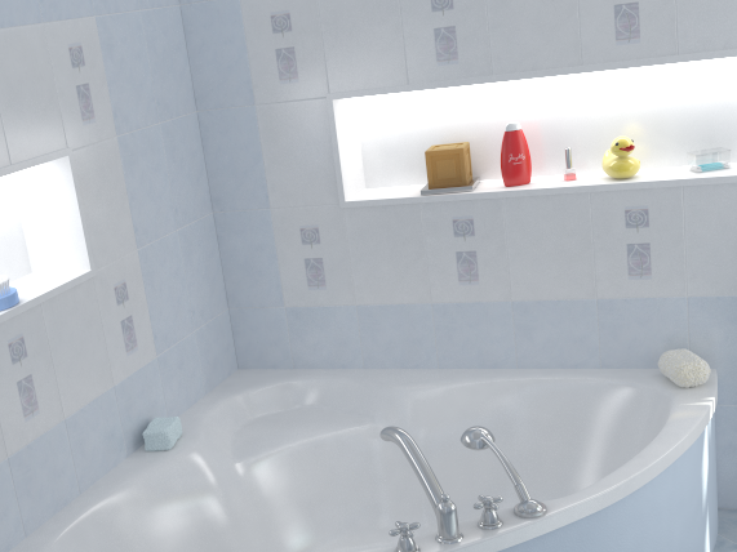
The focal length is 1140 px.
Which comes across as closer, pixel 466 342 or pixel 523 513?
pixel 523 513

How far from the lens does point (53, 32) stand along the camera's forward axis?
118 inches

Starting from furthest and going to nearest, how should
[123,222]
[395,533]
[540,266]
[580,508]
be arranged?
[540,266], [123,222], [580,508], [395,533]

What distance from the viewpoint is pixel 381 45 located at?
3461mm

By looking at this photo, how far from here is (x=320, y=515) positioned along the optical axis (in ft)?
11.2

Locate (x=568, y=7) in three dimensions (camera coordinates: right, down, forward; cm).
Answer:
(55, -74, 326)

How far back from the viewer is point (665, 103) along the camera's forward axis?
135 inches

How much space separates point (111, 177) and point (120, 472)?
0.83m

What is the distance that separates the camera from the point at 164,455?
3217 millimetres

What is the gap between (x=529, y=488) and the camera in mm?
3461

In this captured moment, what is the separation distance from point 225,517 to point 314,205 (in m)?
1.05

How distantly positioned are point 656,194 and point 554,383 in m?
0.63

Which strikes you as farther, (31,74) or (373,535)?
(373,535)

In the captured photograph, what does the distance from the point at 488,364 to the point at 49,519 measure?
57.2 inches

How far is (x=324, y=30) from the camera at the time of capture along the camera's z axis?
3.50 meters

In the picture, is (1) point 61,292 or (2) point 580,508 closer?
(2) point 580,508

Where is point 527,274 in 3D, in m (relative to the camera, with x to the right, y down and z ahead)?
(0.47, 0.00, 3.50)

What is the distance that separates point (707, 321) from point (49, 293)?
6.07ft

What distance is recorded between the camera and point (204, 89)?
369cm

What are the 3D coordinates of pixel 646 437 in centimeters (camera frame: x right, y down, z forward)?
(78, 46, 330)

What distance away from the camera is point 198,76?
3679 millimetres

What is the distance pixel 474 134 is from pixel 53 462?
64.7 inches

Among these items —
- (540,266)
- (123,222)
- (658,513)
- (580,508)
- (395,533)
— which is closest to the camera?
(395,533)
